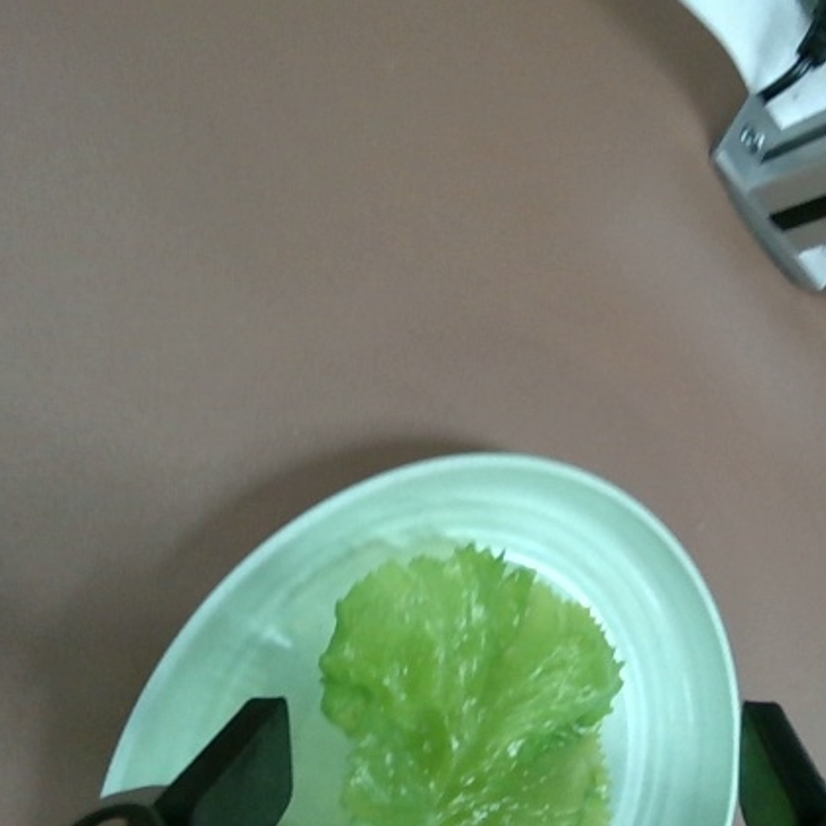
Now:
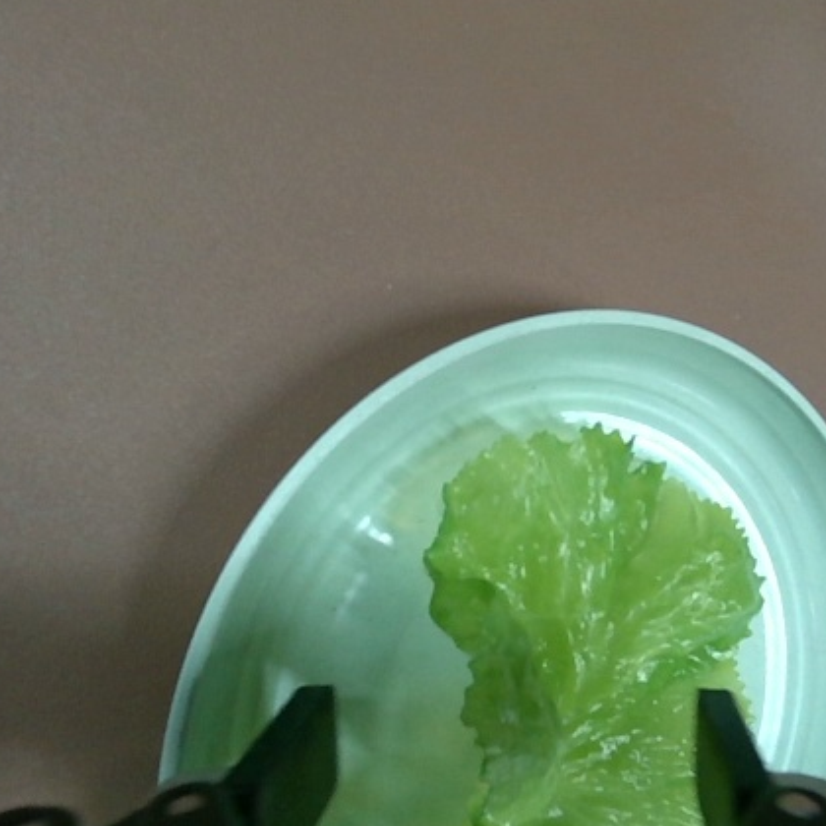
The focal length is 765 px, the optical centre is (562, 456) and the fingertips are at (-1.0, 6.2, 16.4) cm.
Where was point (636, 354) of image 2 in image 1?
[510, 484]
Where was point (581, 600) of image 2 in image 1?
[455, 691]
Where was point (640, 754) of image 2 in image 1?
[508, 819]
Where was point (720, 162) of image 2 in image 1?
[591, 308]
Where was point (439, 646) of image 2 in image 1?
[329, 735]
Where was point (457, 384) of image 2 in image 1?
[352, 516]
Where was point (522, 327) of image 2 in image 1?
[409, 472]
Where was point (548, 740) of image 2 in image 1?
[417, 815]
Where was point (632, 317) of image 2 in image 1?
[507, 459]
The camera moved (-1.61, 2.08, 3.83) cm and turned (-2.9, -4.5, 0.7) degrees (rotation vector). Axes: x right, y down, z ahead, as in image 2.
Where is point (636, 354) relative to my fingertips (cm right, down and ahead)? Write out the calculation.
In image 1: (510, 484)
Lens distortion: small
Corrected for the turn = (510, 484) rotated by (2.9, 4.5, -0.7) degrees = (570, 445)
Parallax in y = 445 − 354 = 91 px
Pixels from centre = 445 − 456 = -11 px
Depth = (focal length × move down − pixels from centre × move ahead) ÷ parallax = (765 × 2.08 − (-11) × 3.83) ÷ 91 = (1591.2 − (-42.13)) ÷ 91 = 1633.33 ÷ 91 = 17.9 cm
Right of the camera = (x − centre x) × depth ÷ focal length = (636 − 562) × 17.9 ÷ 765 = 1.7 cm
Down from the camera = (y − centre y) × depth ÷ focal length = (354 − 456) × 17.9 ÷ 765 = -2.4 cm
Offset = (right, down, depth) − fingertips = (1.7, -2.4, 17.9) − (-1.0, 6.2, 16.4) = (2.7, -8.6, 1.5) cm
Is that point where the fingertips would close? no
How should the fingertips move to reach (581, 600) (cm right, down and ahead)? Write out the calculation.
In image 1: (455, 691)
Lens distortion: small
Corrected for the turn = (455, 691) rotated by (2.9, 4.5, -0.7) degrees = (519, 649)
Parallax in x = 519 − 581 = -62 px
Pixels from centre = 519 − 562 = -43 px
Depth = (focal length × move right − pixels from centre × move ahead) ÷ parallax = (765 × (-1.61) − (-43) × 3.83) ÷ (-62) = (-1231.65 − (-164.69)) ÷ (-62) = -1066.96 ÷ (-62) = 17.2 cm
Right of the camera = (x − centre x) × depth ÷ focal length = (581 − 562) × 17.2 ÷ 765 = 0.4 cm
Down from the camera = (y − centre y) × depth ÷ focal length = (600 − 456) × 17.2 ÷ 765 = 3.2 cm
Offset = (right, down, depth) − fingertips = (0.4, 3.2, 17.2) − (-1.0, 6.2, 16.4) = (1.4, -3.0, 0.8) cm
Is that point where the fingertips would close? no
